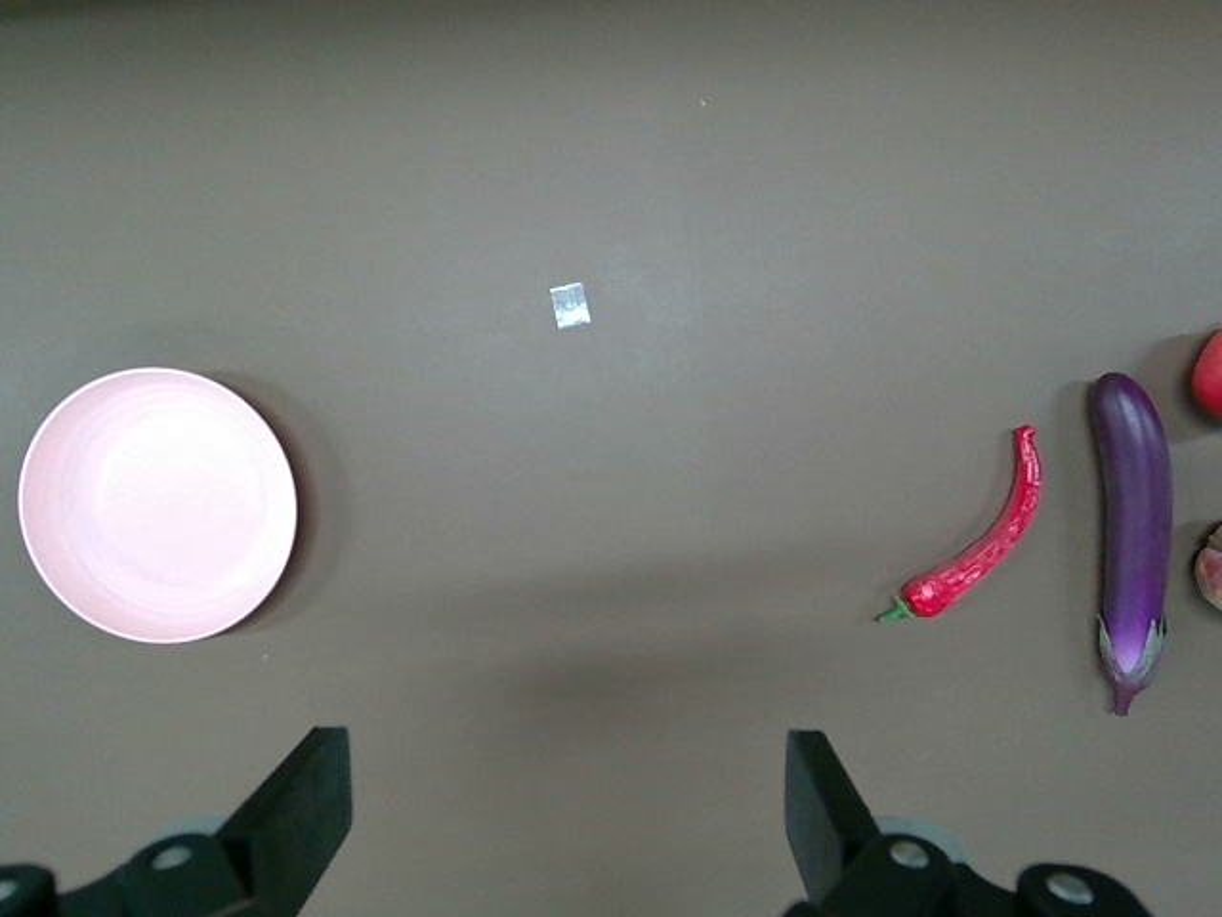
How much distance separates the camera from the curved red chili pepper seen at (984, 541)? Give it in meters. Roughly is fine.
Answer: 0.54 m
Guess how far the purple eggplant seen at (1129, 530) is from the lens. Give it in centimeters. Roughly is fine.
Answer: 52 cm
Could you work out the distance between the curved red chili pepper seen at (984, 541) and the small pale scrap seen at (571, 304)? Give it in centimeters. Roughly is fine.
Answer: 35 cm
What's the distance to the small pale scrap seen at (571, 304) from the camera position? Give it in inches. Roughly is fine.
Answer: 21 in
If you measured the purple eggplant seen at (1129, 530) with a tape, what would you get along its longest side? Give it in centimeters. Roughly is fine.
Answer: 23 cm
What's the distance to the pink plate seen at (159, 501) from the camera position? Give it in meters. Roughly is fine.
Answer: 0.55 m
